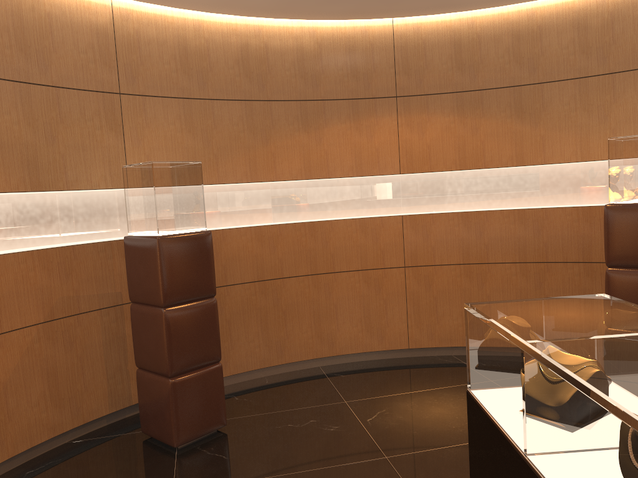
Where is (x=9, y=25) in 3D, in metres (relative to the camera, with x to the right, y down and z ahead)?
(-2.07, -1.43, 3.69)

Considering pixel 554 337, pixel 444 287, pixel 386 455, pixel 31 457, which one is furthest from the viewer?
pixel 444 287

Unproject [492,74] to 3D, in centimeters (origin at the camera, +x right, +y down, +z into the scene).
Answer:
(163, -155, 520)

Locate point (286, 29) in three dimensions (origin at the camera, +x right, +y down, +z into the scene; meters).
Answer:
(-0.30, -1.94, 5.12)

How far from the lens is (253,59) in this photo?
503 centimetres

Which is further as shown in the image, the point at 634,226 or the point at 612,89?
the point at 612,89

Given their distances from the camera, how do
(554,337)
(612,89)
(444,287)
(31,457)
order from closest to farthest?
(554,337), (31,457), (612,89), (444,287)

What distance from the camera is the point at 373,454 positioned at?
361 centimetres

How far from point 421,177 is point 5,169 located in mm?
3544

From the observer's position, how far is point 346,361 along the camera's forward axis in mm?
5556

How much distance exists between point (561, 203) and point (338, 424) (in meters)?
2.90

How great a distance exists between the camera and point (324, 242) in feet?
17.6

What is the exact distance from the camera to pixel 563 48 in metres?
4.97

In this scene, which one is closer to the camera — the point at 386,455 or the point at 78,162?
the point at 386,455

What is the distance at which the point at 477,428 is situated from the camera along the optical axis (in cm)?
223

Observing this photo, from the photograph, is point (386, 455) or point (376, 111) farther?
point (376, 111)

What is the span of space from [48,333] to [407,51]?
13.0 ft

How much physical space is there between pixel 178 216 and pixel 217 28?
199 cm

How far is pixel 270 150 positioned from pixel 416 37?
1780mm

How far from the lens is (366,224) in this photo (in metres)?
5.43

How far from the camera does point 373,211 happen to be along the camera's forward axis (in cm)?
543

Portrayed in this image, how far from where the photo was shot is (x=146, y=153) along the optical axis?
4526 millimetres

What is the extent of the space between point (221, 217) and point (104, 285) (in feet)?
3.85
